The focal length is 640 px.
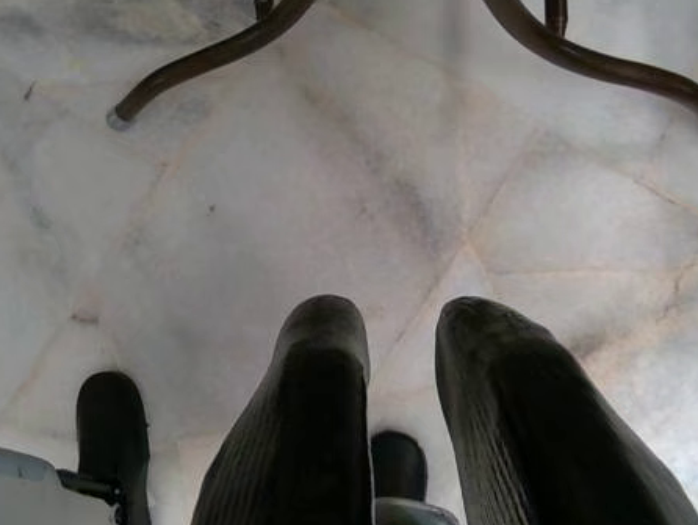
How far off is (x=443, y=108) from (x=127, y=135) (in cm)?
34.9

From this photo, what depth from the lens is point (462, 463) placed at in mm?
83

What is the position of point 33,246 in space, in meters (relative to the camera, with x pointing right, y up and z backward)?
(-0.352, 0.017, -0.685)

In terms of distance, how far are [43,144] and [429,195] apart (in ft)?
1.44

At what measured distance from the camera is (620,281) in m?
0.65

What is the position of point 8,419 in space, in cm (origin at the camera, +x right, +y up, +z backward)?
(-36.5, -16.8, -65.3)

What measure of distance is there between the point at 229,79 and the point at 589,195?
15.83 inches

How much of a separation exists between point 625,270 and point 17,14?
0.74 meters

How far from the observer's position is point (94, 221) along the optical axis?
68.5cm

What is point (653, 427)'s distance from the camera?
24.55 inches

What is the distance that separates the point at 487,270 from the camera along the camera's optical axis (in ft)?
2.14

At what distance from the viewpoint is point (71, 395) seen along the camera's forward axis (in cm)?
65.3

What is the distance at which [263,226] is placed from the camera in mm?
672

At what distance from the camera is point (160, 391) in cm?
65.0

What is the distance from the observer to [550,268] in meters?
0.65

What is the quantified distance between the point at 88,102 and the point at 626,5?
0.59m

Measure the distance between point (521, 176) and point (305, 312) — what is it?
2.000 ft

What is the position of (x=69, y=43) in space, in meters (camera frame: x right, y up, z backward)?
(-0.329, 0.258, -0.729)
